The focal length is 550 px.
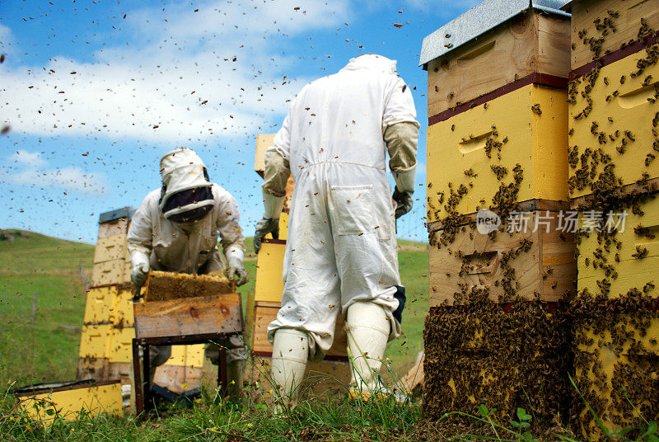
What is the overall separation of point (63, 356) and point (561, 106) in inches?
328

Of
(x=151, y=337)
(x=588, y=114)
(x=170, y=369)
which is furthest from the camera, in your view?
(x=170, y=369)

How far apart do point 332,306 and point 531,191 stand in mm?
1394

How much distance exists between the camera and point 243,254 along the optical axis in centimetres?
509

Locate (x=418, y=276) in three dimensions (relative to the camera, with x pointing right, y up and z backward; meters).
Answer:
(2.55, -1.59, -15.84)

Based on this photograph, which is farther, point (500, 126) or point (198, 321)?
point (198, 321)

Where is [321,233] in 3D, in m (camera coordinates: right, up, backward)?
(-0.04, -0.07, -3.16)

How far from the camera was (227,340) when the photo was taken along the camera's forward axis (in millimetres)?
4340

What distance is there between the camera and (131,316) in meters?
6.57

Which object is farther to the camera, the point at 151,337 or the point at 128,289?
the point at 128,289

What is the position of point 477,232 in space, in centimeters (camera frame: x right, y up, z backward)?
(63, -5, -235)

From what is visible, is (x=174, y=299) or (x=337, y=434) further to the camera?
(x=174, y=299)

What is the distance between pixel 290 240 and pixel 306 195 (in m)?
0.28

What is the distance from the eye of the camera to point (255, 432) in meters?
2.22

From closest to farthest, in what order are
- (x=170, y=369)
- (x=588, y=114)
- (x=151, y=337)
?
1. (x=588, y=114)
2. (x=151, y=337)
3. (x=170, y=369)

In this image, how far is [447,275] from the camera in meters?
2.49

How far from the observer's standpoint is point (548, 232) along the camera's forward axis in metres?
2.12

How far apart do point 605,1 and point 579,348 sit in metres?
1.26

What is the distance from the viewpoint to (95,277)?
711 centimetres

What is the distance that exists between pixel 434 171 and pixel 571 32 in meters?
0.80

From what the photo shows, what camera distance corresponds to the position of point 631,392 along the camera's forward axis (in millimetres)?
1803

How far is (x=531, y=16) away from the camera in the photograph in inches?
86.7

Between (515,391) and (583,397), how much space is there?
10.5 inches
